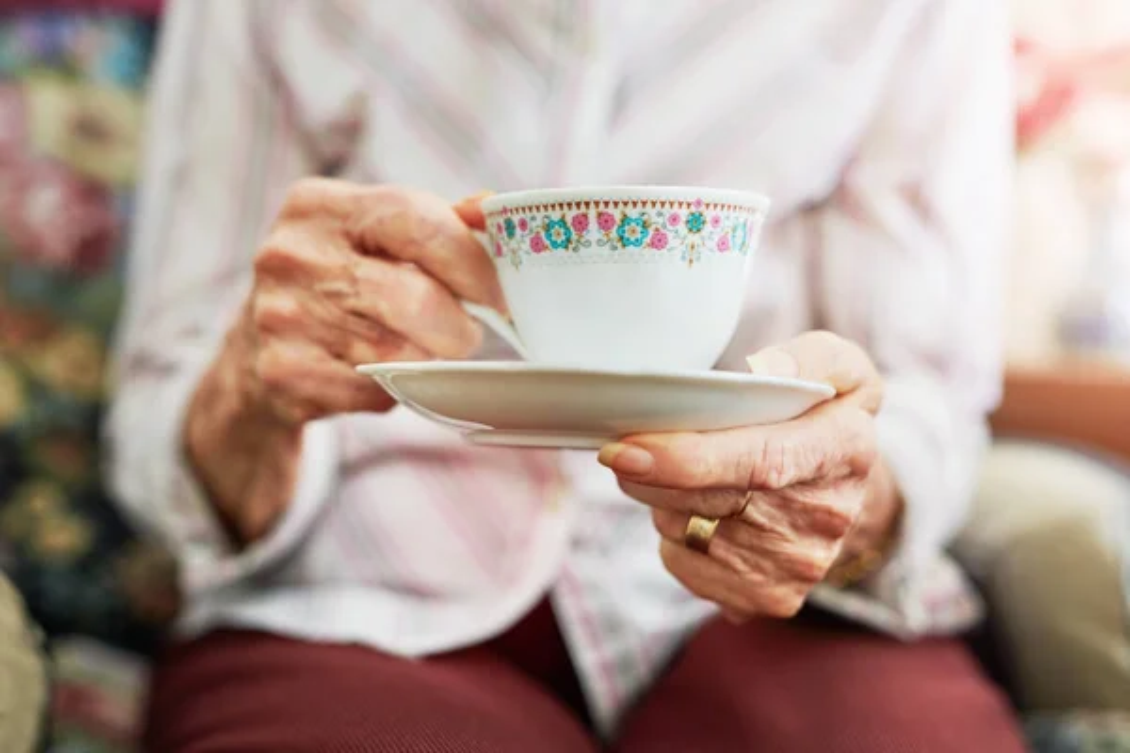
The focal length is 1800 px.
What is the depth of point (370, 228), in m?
0.624
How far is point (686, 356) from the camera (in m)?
0.592
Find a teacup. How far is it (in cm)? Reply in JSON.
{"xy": [626, 273], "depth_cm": 57.1}
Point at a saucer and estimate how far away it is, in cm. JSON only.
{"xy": [588, 400], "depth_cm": 52.5}
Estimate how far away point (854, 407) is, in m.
0.613
